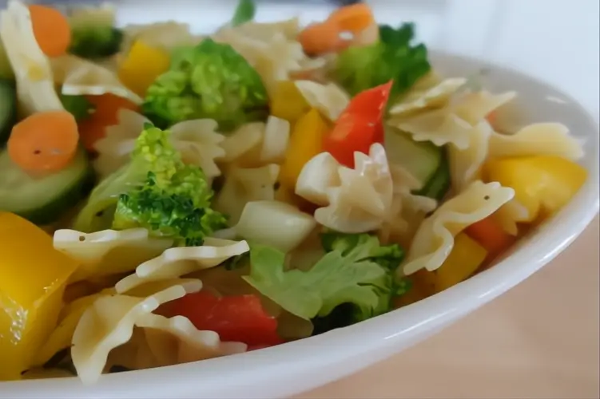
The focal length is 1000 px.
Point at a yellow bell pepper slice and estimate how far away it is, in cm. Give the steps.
Position in the image: (538, 181)
Edge pixels: (486, 172), (579, 187)
Size in the image = √((579 - 486)² + (187 - 172)²) = 94 px
Physical size ≈ 3.0 cm
Distance = focal length × physical size / size in the image = 1000 × 3.0 / 94 = 31.9 cm
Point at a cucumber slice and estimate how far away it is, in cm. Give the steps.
Position in the image: (419, 162)
Edge pixels: (386, 129), (448, 188)
Size in the image = √((448 - 386)² + (188 - 129)²) = 86 px
Physical size ≈ 2.8 cm
Distance = focal length × physical size / size in the image = 1000 × 2.8 / 86 = 32.6 cm
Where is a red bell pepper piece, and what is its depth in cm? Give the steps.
Position in the image: (228, 318)
Edge pixels: (165, 303), (282, 340)
Size in the image = √((282 - 165)² + (340 - 303)²) = 123 px
Physical size ≈ 3.3 cm
Distance = focal length × physical size / size in the image = 1000 × 3.3 / 123 = 26.8 cm
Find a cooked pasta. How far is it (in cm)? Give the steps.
Position in the image: (453, 223)
Edge pixels: (401, 269), (498, 183)
Size in the image = √((498 - 401)² + (269 - 183)²) = 130 px
Physical size ≈ 3.9 cm
Distance = focal length × physical size / size in the image = 1000 × 3.9 / 130 = 30.0 cm
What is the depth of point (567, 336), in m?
0.348
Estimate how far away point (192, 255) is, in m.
0.265
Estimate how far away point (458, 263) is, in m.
0.297
